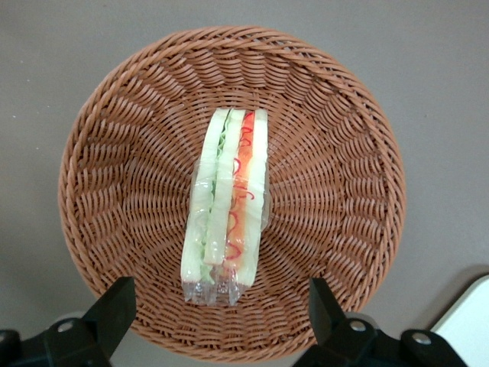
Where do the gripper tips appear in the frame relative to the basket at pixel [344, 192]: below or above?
The gripper tips appear below the basket at pixel [344, 192] in the frame.
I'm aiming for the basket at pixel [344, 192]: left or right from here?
Right for the basket at pixel [344, 192].
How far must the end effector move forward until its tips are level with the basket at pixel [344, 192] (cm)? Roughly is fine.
13 cm from the fingertips.
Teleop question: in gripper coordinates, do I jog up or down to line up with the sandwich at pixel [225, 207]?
It's up in the gripper's frame.
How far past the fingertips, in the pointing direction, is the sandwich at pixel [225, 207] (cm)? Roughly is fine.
Roughly 4 cm.
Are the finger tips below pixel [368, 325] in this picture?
No.
